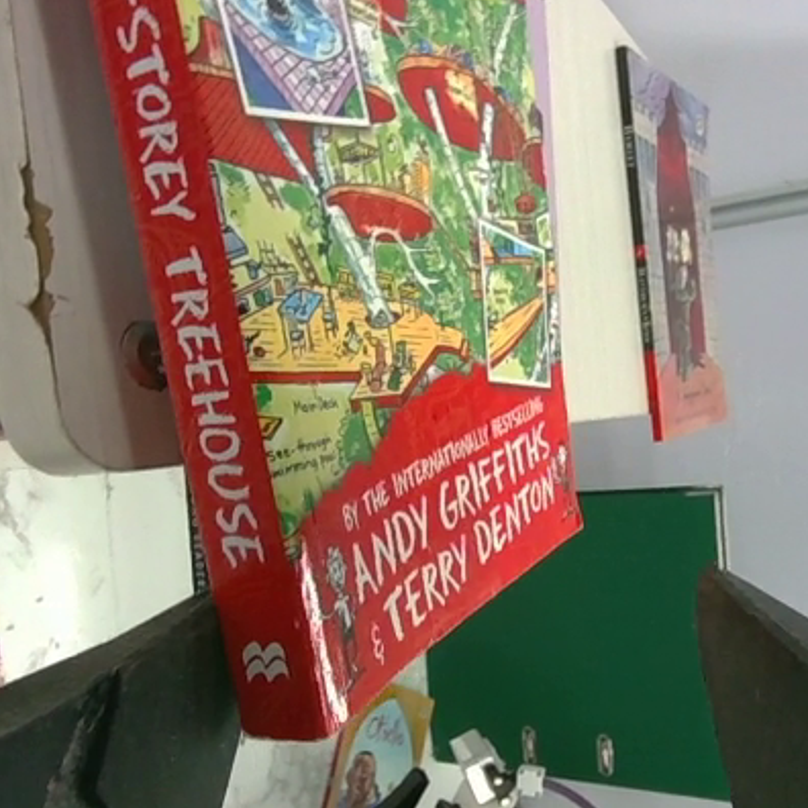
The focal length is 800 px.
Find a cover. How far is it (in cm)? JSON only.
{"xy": [666, 121], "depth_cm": 42.9}
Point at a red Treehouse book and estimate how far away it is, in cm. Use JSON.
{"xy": [335, 149], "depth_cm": 13.6}
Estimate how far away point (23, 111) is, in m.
0.121
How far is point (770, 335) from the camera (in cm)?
87.2
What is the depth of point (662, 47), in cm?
53.1
